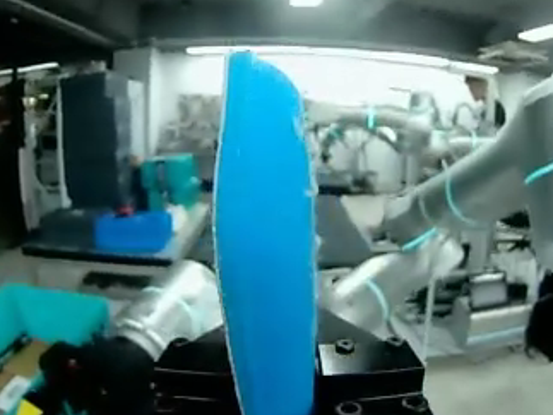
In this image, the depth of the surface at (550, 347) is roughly 1512 mm.
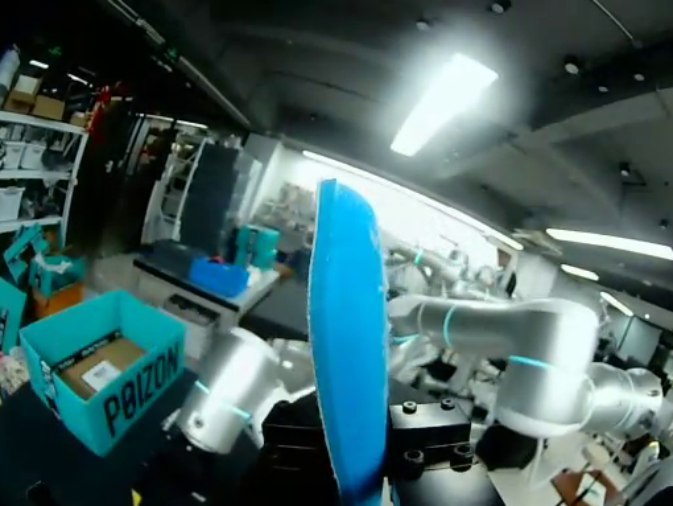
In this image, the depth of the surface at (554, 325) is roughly 258 mm.
